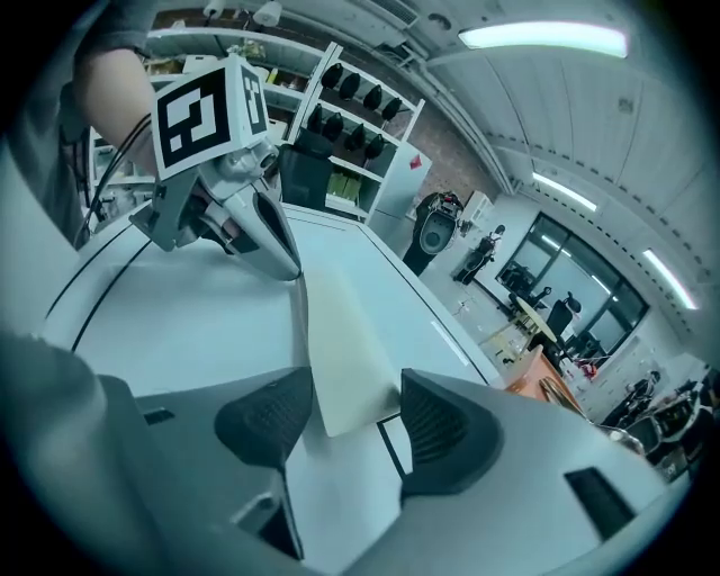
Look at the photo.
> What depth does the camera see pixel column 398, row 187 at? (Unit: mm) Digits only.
1796
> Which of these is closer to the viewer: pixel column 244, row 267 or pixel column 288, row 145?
pixel column 244, row 267
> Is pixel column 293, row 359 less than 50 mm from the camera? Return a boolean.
false
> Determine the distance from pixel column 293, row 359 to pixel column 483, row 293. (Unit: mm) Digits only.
4616
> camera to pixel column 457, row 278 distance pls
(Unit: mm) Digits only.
3346
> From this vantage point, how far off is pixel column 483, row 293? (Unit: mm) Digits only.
3570
